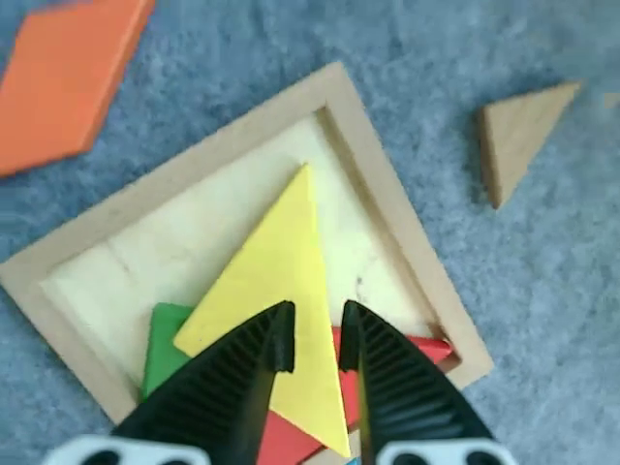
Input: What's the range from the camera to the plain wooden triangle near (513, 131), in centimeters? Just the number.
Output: 13.8
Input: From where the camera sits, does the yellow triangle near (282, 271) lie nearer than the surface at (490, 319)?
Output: yes
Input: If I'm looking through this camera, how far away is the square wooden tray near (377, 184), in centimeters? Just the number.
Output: 13.6
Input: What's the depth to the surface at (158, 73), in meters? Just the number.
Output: 0.128
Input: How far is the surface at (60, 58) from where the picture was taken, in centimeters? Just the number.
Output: 11.6
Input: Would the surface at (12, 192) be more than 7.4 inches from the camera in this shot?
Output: no
